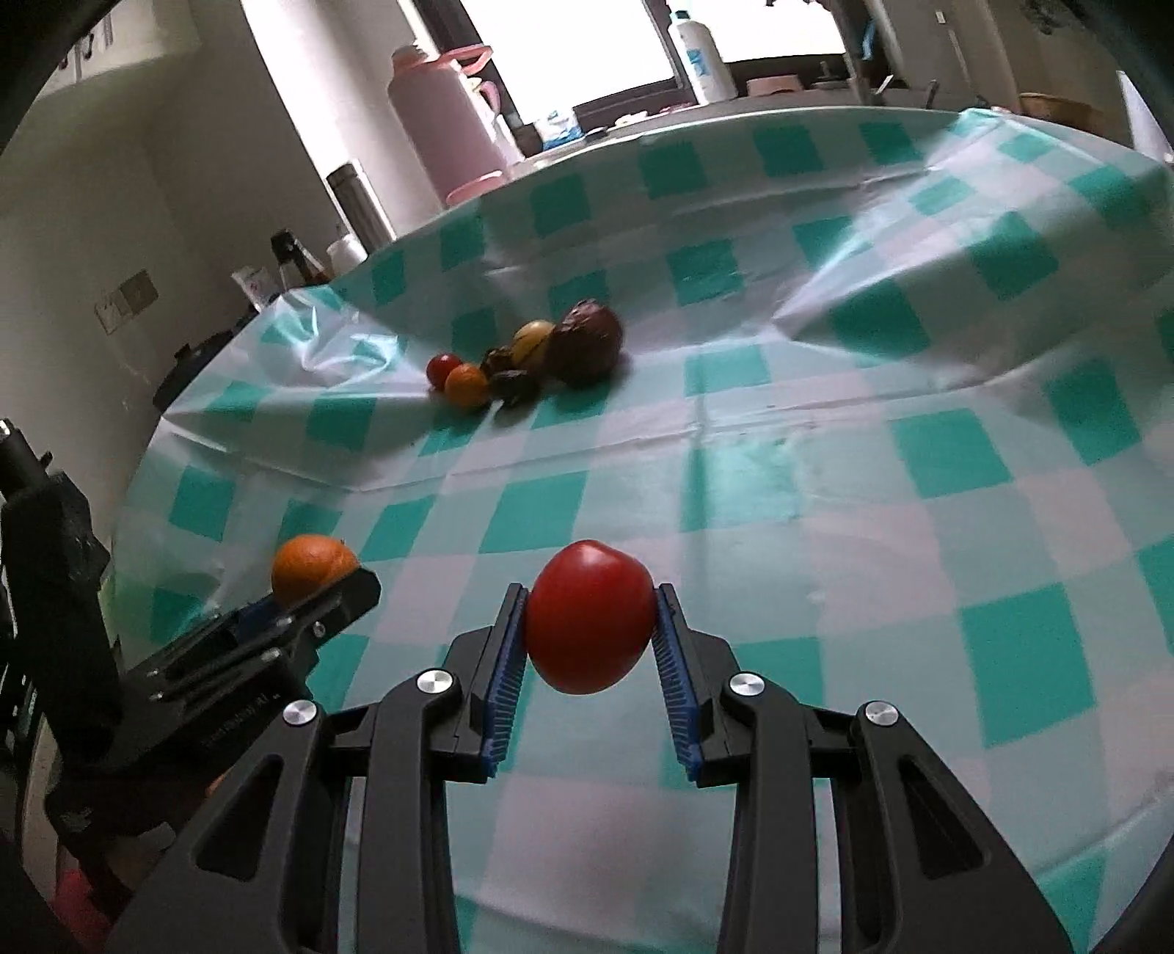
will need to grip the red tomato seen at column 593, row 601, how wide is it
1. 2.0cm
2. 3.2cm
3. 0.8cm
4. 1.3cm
2

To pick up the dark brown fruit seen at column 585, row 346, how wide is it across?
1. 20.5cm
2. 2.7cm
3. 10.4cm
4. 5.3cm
4

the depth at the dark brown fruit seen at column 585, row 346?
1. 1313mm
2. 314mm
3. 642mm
2

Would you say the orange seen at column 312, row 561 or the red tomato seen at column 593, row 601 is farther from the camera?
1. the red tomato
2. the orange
2

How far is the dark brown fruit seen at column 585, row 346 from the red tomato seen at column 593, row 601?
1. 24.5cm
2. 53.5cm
1

